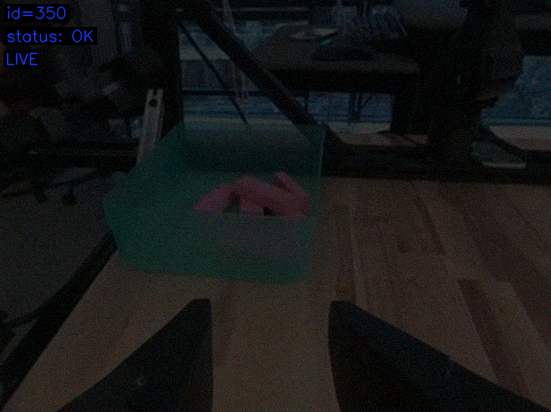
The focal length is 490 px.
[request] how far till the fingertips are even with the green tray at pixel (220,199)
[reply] ~42.0 cm.
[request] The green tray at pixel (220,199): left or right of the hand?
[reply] Left.
